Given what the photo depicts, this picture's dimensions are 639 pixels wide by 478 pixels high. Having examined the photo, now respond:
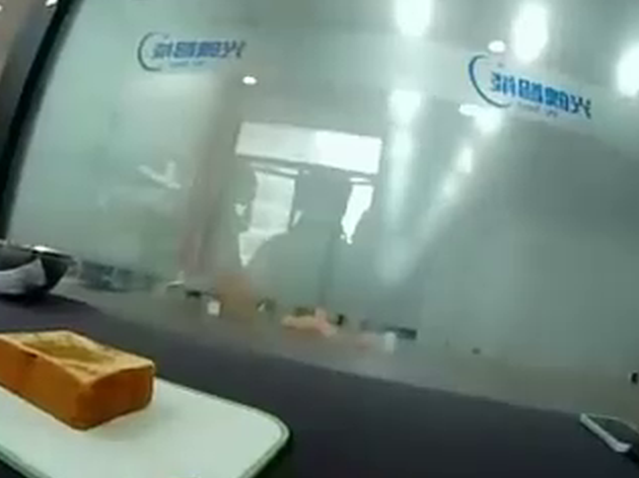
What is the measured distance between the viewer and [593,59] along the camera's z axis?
2.206 ft

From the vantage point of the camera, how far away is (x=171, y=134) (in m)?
0.77

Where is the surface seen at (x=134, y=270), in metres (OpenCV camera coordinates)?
(-0.343, 0.055, 0.747)

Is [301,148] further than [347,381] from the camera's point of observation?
Yes

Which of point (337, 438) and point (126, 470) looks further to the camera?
point (337, 438)

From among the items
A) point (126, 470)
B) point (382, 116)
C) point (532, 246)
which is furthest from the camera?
point (382, 116)

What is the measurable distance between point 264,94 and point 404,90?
251 mm

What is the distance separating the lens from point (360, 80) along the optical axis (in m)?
0.73

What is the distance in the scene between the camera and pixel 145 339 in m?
0.55

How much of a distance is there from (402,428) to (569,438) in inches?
9.39

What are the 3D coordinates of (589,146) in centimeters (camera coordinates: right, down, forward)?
(49.2, -17.8, 65.6)

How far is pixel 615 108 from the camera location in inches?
25.80

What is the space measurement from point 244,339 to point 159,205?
0.29 metres

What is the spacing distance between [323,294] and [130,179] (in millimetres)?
434

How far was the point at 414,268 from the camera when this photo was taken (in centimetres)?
67.6

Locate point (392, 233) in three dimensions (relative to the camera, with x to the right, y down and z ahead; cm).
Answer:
(11.8, -0.9, 68.8)

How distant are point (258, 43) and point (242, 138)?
0.20 meters

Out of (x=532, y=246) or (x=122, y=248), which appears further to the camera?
(x=122, y=248)

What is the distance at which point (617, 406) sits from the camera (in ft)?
1.93

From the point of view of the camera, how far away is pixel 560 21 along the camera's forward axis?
69.1cm

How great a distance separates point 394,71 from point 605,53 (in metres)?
0.46

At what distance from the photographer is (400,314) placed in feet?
2.20

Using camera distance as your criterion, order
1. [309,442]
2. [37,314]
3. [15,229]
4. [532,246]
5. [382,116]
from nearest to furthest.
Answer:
1. [309,442]
2. [37,314]
3. [532,246]
4. [382,116]
5. [15,229]
